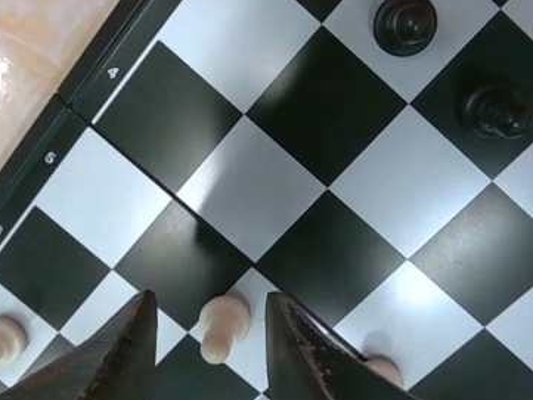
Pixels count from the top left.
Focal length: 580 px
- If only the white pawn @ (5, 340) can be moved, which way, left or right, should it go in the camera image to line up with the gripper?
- right
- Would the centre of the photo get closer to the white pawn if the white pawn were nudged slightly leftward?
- no
